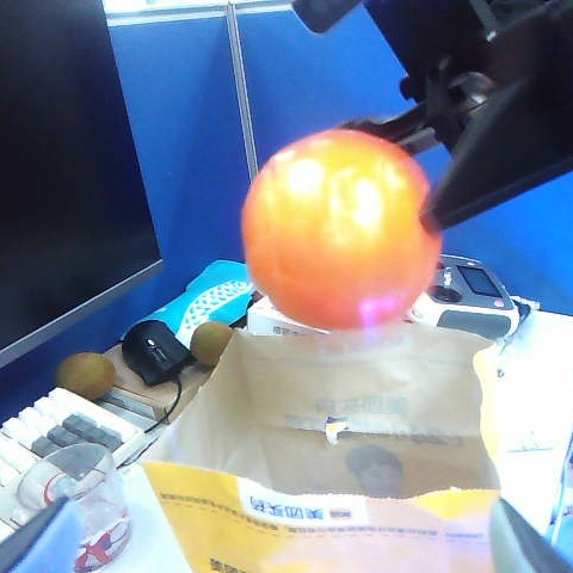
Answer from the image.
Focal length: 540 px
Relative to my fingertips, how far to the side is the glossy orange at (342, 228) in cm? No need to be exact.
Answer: 1 centimeter to the right.
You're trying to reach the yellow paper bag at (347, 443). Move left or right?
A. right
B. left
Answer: A
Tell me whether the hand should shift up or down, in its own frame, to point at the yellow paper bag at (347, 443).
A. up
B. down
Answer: B
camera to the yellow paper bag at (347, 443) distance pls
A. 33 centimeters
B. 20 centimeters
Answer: A
